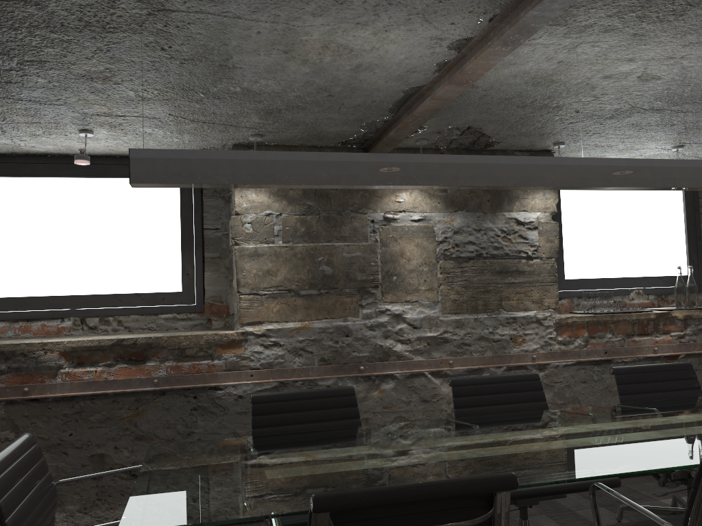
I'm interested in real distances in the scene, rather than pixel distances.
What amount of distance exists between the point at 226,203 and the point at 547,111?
6.47 feet

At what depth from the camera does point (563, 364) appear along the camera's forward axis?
3897mm

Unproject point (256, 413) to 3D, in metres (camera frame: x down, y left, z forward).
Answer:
(0.64, 0.41, 2.61)

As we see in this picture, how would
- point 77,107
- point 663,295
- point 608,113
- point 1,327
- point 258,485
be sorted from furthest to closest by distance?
point 663,295 > point 1,327 > point 608,113 > point 77,107 > point 258,485

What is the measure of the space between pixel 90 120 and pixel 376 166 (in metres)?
1.65

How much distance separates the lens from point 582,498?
3.59 meters

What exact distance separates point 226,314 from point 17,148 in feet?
4.97

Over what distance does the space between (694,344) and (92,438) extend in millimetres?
3817

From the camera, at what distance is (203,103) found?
278 cm

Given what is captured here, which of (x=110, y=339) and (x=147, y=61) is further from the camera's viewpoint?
(x=110, y=339)

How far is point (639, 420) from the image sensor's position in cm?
245

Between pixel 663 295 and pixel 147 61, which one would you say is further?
pixel 663 295

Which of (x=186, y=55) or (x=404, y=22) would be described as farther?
(x=186, y=55)

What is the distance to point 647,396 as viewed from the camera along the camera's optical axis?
3.07m

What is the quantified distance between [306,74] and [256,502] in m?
1.63

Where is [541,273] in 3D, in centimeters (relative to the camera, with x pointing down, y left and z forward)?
(7, -123, 391)

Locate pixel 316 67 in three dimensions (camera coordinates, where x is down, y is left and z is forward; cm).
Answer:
(-77, 14, 238)

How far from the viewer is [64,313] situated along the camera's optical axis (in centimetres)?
358

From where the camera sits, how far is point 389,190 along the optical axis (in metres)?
3.71

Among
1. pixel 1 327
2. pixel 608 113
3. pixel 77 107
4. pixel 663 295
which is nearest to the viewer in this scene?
pixel 77 107

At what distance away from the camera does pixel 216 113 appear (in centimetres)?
293

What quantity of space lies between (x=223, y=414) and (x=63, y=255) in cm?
136

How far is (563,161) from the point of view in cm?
226
